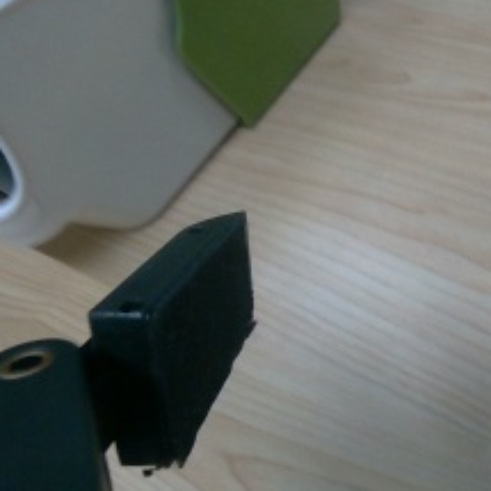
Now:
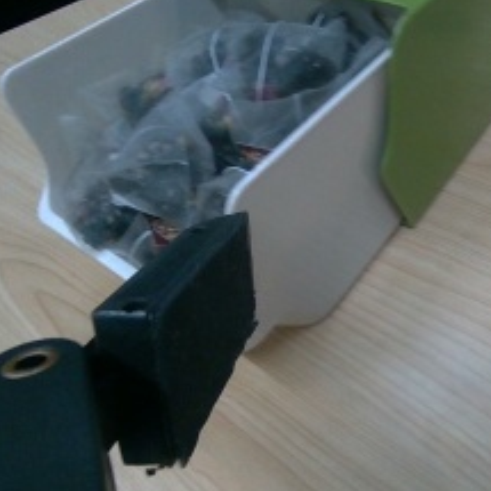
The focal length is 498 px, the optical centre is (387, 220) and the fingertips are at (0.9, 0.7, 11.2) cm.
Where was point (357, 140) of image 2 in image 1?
[142, 10]
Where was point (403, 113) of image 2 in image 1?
out of view
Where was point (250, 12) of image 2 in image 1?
out of view
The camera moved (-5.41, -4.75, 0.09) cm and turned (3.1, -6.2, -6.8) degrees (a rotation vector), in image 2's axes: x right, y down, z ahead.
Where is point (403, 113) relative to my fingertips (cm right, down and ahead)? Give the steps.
Same point in image 1: out of view, so can't triangulate
Depth ~ 21.4 cm
Right of the camera = (x - centre x) * depth / focal length = (403 - 387) * 21.4 / 498 = 0.7 cm
Down from the camera = (y - centre y) * depth / focal length = (113 - 220) * 21.4 / 498 = -4.6 cm
From the fingertips = (right, down, depth) - fingertips = (0.7, -4.6, 21.4) - (0.9, 0.7, 11.2) = (-0.2, -5.3, 10.2) cm
Between the fingers? no
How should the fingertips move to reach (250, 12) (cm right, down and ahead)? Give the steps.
Same point in image 1: out of view, so can't triangulate
Depth ~ 26.5 cm
Right of the camera ~ -7.4 cm
Down from the camera ~ -11.2 cm
From the fingertips = (right, down, depth) - fingertips = (-7.4, -11.2, 26.5) - (0.9, 0.7, 11.2) = (-8.3, -11.9, 15.3) cm
Between the fingers? no
